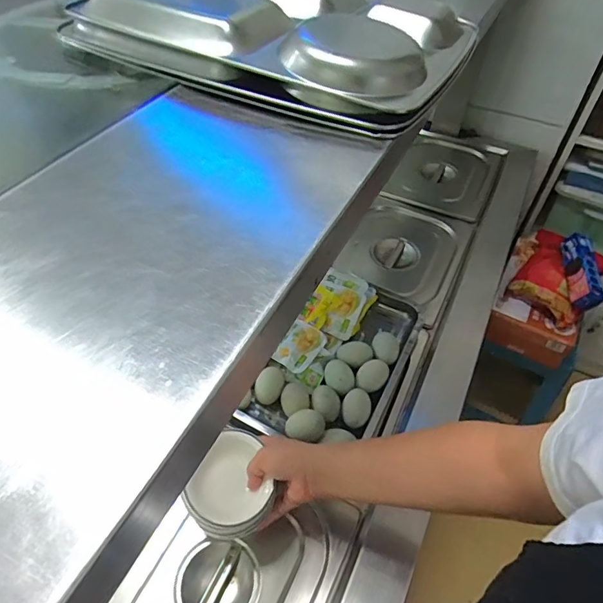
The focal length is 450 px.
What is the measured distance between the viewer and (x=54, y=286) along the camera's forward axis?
542 millimetres

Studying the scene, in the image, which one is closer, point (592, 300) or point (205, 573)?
point (205, 573)

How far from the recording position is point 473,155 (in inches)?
50.43

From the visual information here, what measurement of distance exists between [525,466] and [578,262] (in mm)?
928

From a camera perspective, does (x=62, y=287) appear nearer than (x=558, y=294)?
Yes

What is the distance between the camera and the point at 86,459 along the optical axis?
1.201 metres

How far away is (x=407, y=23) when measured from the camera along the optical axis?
16.10 inches

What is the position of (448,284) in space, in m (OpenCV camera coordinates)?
(0.302, -0.036, 0.935)

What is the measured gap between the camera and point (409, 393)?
773 mm

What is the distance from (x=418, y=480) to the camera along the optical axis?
1.508 ft

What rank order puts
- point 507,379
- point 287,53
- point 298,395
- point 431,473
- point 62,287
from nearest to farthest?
point 287,53, point 431,473, point 62,287, point 298,395, point 507,379

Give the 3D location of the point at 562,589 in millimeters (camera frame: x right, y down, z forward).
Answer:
(145, 160, 260)

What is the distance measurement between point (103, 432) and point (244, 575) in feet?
2.653

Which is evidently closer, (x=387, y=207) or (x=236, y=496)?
(x=236, y=496)

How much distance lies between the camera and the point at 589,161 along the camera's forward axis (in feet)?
4.043

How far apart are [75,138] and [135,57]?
101.7 centimetres

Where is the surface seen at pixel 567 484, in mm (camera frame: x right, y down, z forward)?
(179, 123, 312)

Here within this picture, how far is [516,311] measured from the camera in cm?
117.2

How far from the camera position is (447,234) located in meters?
1.023

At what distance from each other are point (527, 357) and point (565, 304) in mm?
171

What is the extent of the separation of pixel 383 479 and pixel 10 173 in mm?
1504

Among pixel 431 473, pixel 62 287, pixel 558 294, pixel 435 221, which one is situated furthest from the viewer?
pixel 558 294

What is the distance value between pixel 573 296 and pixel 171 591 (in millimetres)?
1055
